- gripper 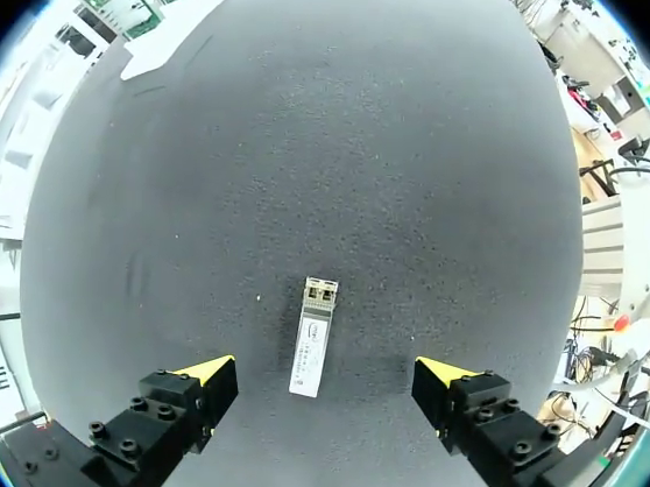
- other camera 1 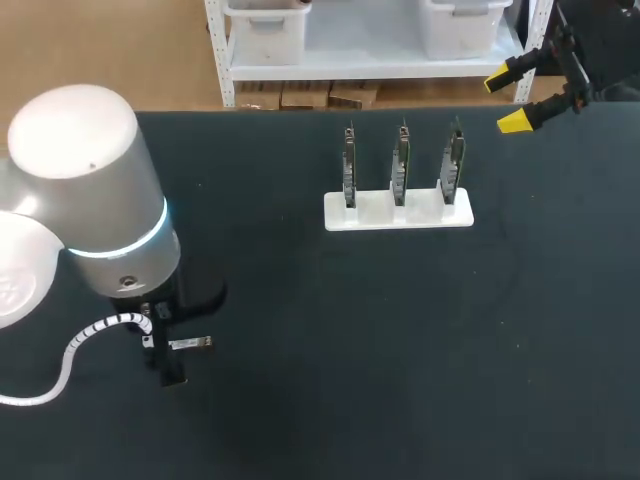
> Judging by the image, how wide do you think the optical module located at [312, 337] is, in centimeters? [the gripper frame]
1.4cm
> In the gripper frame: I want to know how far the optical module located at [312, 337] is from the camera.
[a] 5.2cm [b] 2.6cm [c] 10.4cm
c
